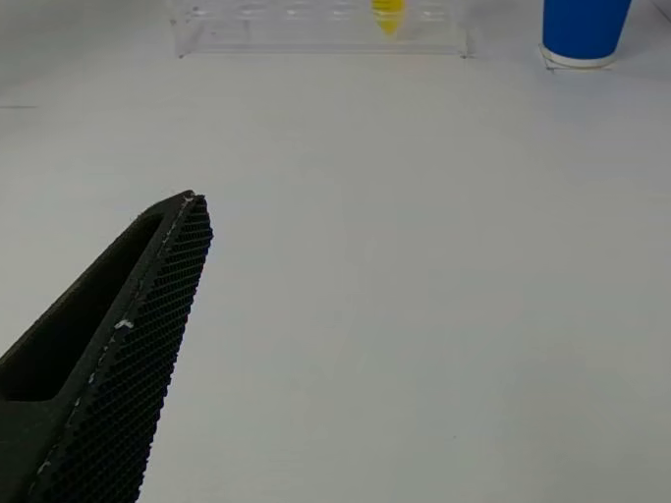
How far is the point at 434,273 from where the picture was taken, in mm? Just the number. 312
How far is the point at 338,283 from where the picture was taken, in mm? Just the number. 311
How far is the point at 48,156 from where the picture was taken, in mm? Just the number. 416
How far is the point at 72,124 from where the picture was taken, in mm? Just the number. 447
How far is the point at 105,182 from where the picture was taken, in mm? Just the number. 391
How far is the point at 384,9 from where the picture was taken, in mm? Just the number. 498
